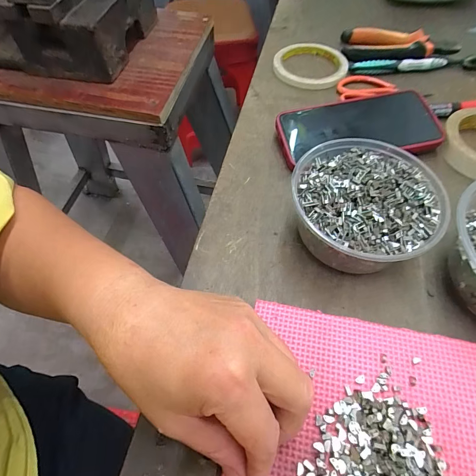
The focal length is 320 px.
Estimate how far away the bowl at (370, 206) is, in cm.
26.8
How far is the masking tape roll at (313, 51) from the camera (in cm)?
44.0
